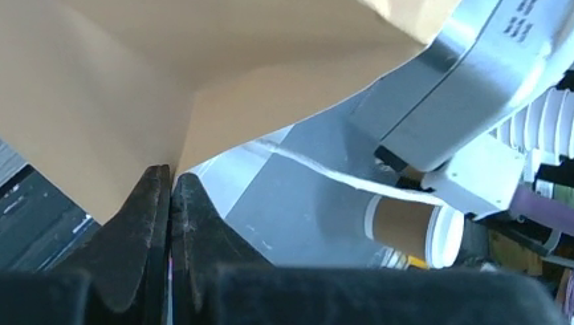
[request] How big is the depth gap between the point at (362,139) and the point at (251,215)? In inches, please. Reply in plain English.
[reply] The point at (362,139) is 7.6 inches farther back.
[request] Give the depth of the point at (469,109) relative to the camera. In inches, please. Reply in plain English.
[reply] Approximately 5.4 inches.
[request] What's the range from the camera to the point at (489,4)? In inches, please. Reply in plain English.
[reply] Somewhere near 5.3 inches.
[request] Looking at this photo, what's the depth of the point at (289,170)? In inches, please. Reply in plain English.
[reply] Looks like 23.9 inches.
